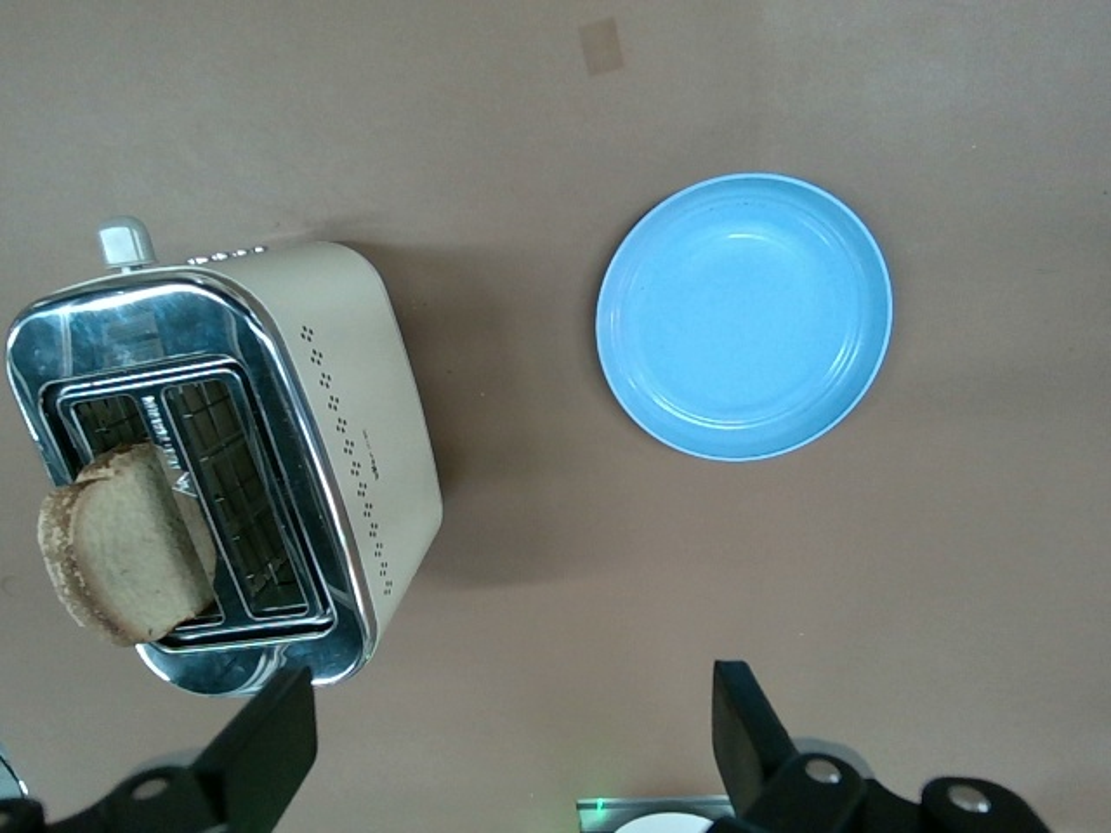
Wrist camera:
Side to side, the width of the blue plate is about two hundred millimetres.
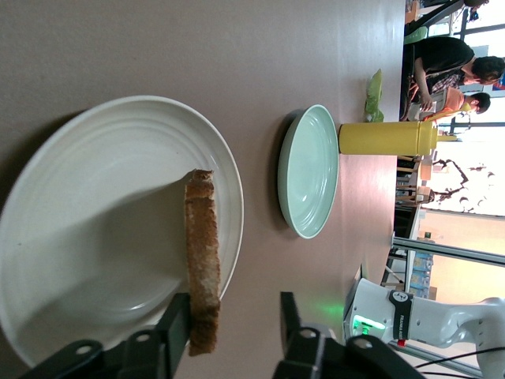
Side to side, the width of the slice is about seventeen millimetres.
